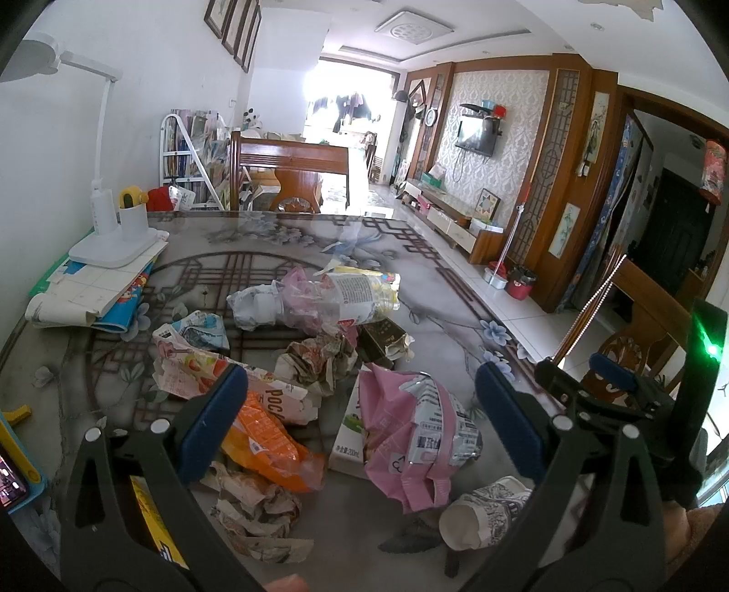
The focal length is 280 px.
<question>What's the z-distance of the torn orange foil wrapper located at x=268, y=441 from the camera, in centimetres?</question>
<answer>15.6</answer>
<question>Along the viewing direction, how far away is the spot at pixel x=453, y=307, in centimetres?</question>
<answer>47.7</answer>
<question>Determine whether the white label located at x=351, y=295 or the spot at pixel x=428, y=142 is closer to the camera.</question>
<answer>white label located at x=351, y=295</answer>
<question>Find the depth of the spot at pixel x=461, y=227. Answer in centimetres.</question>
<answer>274.8</answer>
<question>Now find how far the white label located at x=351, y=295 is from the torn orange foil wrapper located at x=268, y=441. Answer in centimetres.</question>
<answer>19.1</answer>
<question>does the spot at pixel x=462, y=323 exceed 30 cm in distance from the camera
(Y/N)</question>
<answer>Y</answer>
